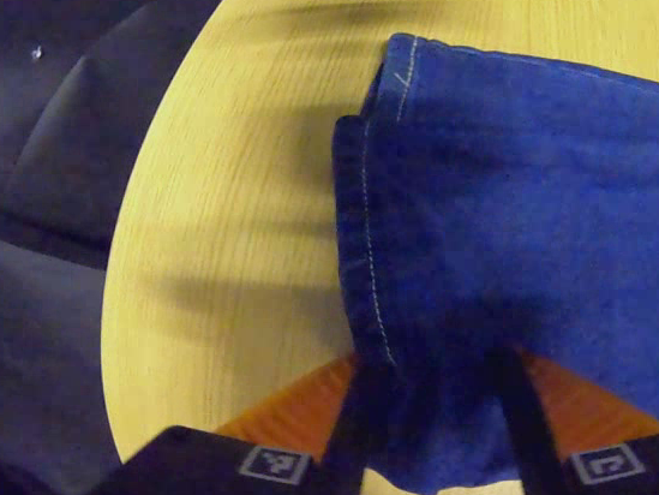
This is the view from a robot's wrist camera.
Operator: I'm checking: point (432, 58) further than 6 cm from the camera?
Robot: yes
Operator: What distance separates point (642, 371) from the camera? Reply in plain English.
Robot: That's 9.7 cm.
Operator: What's the distance from my viewpoint to point (499, 298)? Reply in plain English.
Robot: Estimated at 12.0 cm.
Operator: I'd like the distance from the camera to point (556, 180). Reply in plain English.
Robot: It's about 11.8 cm away.
Operator: How far off is point (453, 393) from whoever took this picture? Reply in plain English.
Robot: It's about 11.9 cm away.
